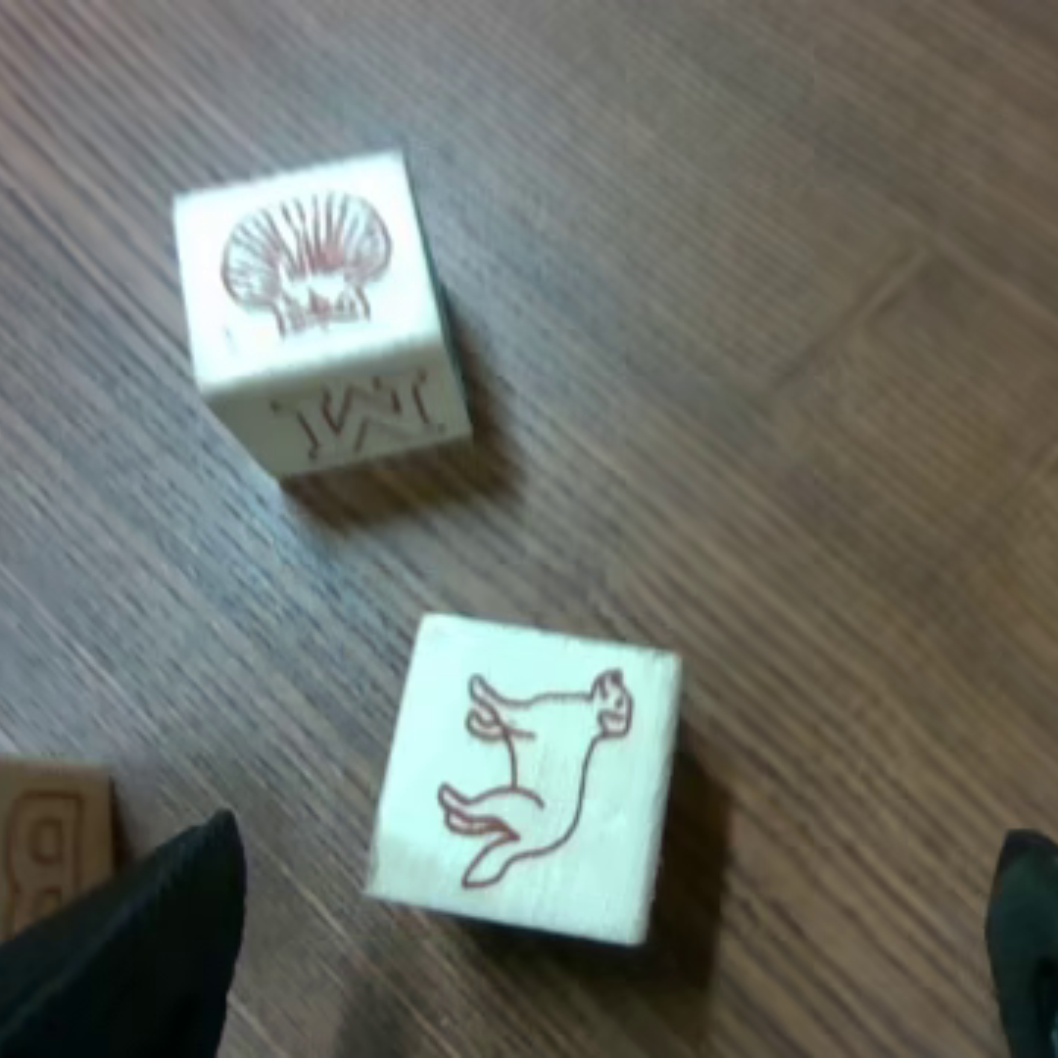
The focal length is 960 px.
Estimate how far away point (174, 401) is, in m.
0.145
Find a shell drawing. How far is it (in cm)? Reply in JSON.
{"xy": [310, 248], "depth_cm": 11.9}
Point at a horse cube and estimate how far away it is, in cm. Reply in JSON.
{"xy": [539, 715], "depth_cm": 10.2}
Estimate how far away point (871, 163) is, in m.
0.161
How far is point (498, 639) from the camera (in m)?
0.104
